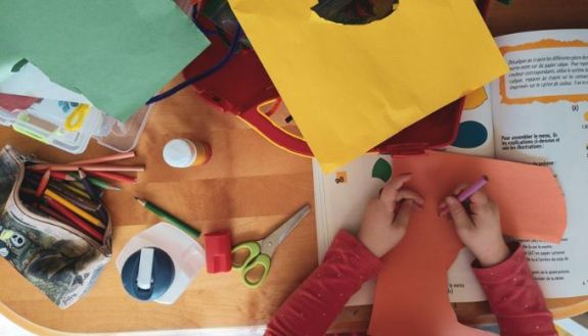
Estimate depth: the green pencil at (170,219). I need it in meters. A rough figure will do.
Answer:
0.77 m
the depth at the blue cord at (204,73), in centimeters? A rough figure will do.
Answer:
71 cm
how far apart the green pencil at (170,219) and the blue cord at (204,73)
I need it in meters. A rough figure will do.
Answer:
0.19 m
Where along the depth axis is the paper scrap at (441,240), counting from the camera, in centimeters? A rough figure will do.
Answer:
76 cm
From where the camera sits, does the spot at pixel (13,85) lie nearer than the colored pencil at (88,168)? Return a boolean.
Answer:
true
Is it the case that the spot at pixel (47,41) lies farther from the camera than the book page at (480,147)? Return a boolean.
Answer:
false
